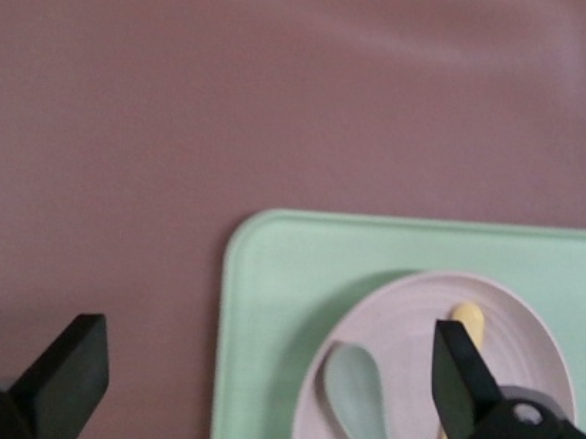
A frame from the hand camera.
Q: Relative to my fingertips, how far to the side is the plate at pixel (415, 312) in centimeters? Reply in plain English.
A: Roughly 8.2 centimeters to the right for the plate at pixel (415, 312).
Q: Estimate how much forward motion is left before the fingertips draw even with the plate at pixel (415, 312). (Unit: centimeters) Reply in plain English.
A: Roughly 19.3 centimeters ahead of the tips.
